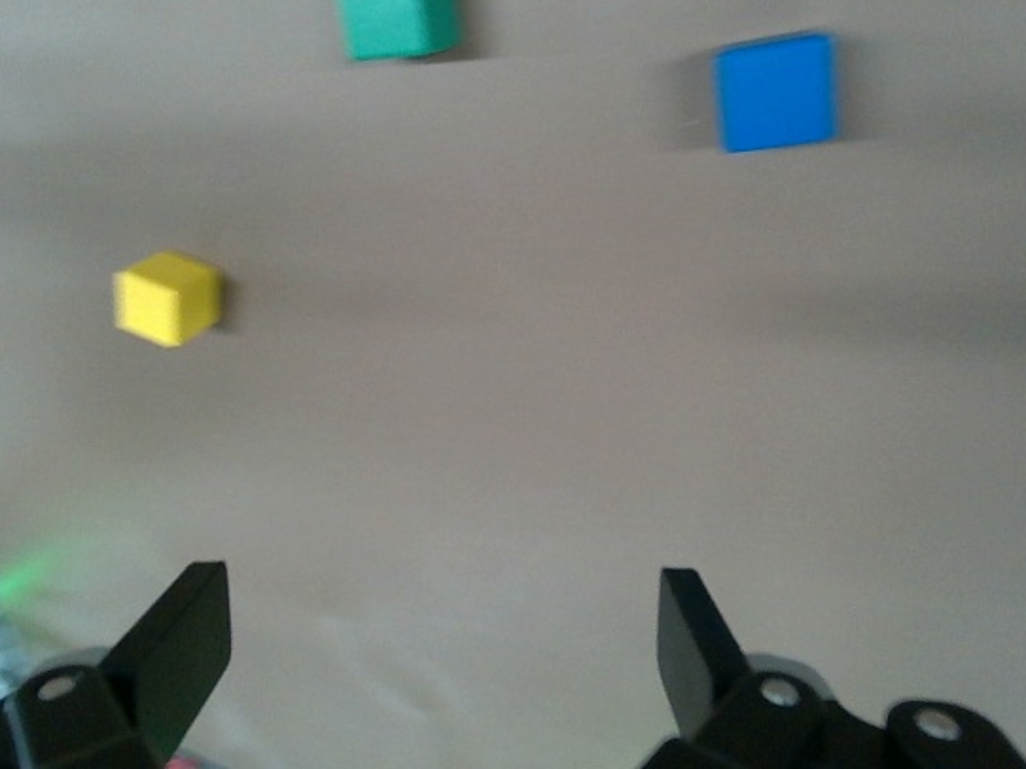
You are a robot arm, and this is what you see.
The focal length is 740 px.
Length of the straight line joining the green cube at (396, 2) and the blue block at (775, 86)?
197 mm
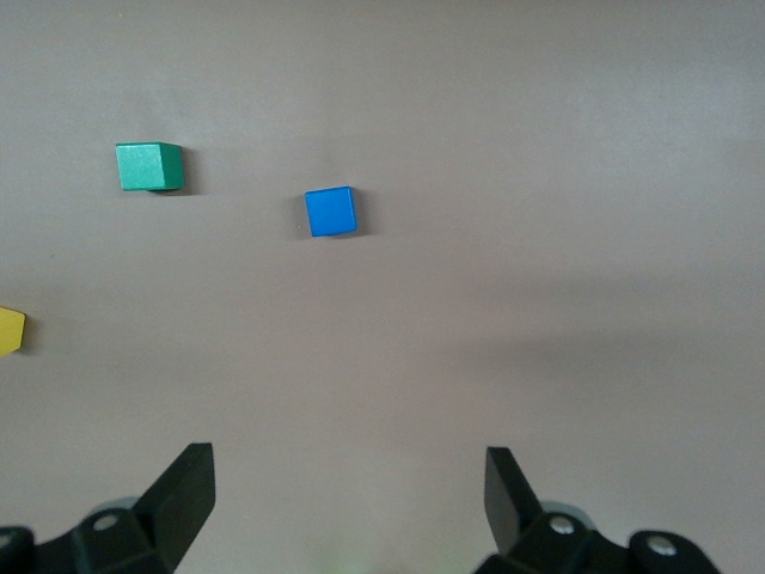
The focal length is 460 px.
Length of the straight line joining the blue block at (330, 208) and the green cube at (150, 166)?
198 mm
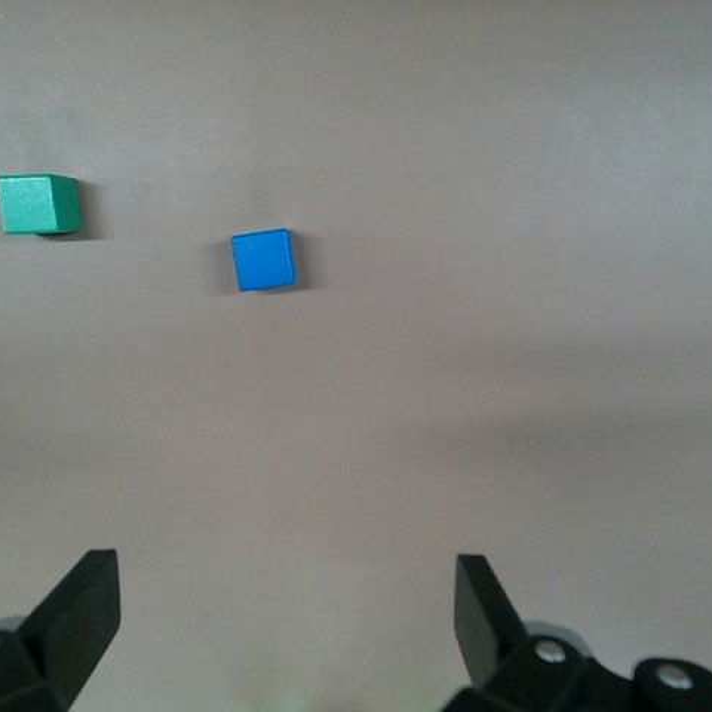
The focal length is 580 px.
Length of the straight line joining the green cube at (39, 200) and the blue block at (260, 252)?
196 mm
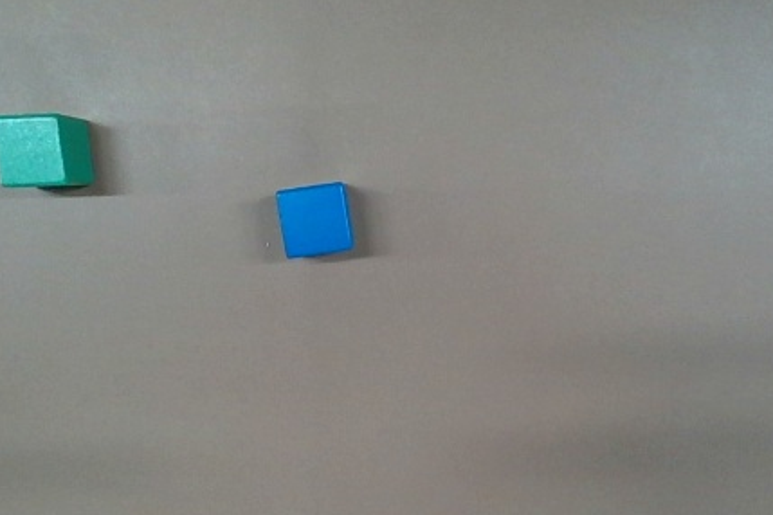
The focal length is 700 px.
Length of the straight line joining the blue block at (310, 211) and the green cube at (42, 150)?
196 mm
